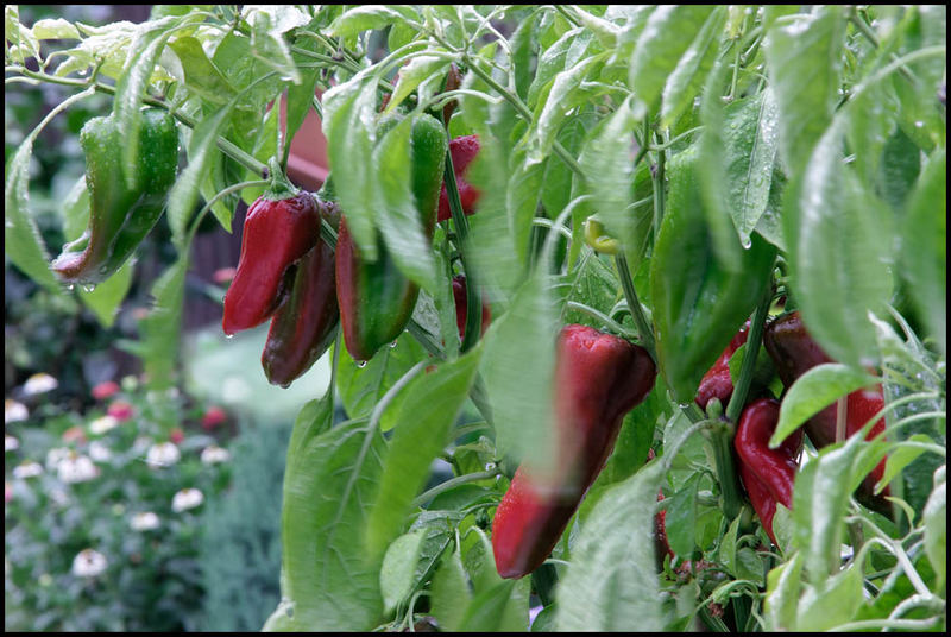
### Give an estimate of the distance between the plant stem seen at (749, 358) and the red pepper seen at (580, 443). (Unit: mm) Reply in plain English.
The plant stem seen at (749, 358) and the red pepper seen at (580, 443) are 88 mm apart.

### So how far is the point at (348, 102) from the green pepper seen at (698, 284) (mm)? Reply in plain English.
The straight-line distance between the point at (348, 102) and the green pepper seen at (698, 284) is 172 mm.

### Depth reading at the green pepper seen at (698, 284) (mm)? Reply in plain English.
The green pepper seen at (698, 284) appears at a camera distance of 709 mm.

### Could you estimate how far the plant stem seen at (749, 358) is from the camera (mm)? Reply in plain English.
Measured from the camera, the plant stem seen at (749, 358) is 764 mm away.

